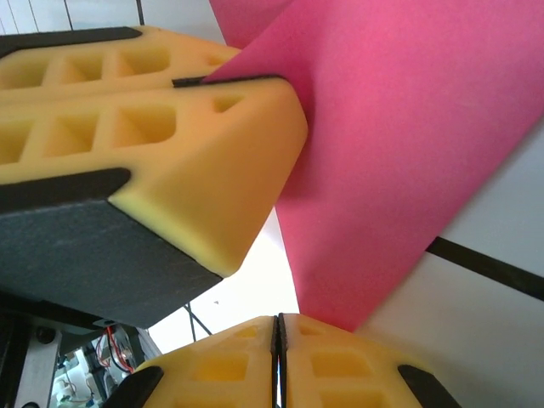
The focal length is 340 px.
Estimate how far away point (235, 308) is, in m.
0.14
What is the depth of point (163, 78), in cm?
6.5
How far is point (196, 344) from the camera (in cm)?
7.2
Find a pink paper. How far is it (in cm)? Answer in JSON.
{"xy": [420, 91], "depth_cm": 5.5}
